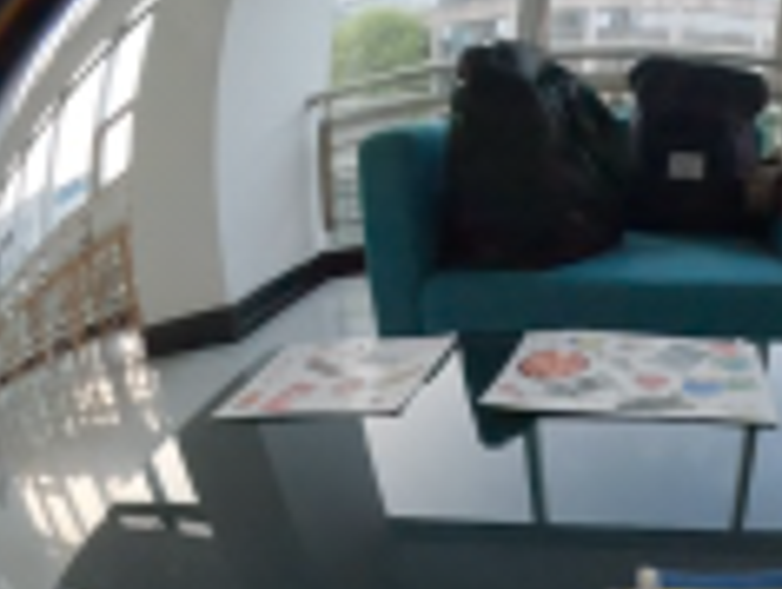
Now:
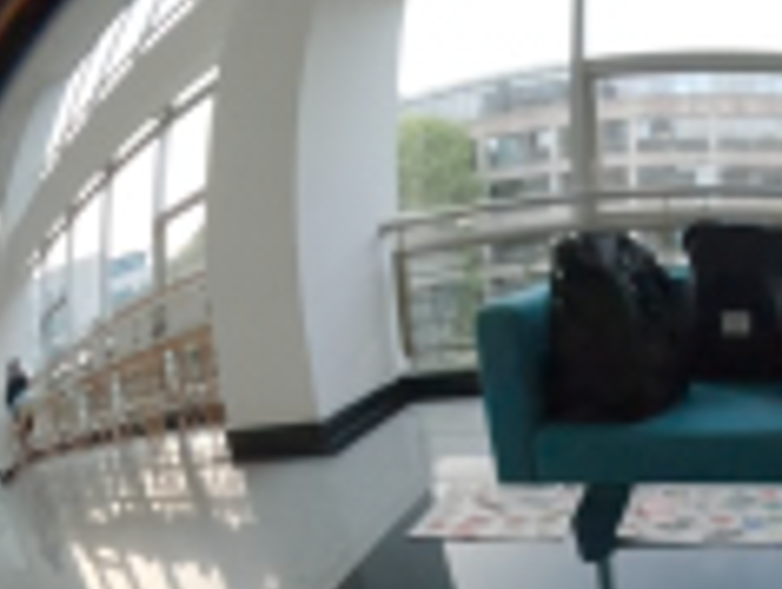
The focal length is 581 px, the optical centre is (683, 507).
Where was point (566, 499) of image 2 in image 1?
[426, 354]
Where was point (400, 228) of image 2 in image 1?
[329, 99]
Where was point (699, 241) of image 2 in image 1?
[647, 77]
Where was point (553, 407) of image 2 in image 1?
[448, 250]
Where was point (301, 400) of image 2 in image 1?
[211, 284]
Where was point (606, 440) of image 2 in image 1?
[511, 289]
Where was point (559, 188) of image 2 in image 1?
hidden
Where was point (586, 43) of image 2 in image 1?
out of view
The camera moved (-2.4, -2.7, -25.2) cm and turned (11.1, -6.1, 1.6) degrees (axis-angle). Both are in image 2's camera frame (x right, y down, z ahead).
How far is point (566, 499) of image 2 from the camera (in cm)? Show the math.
Match in image 1: (426, 354)
Lens distortion: too large to triangulate
Depth by eye ≈ 76.4 cm
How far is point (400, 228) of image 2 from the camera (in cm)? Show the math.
Match in image 1: (329, 99)
Lens distortion: too large to triangulate
Depth by eye ≈ 279.0 cm
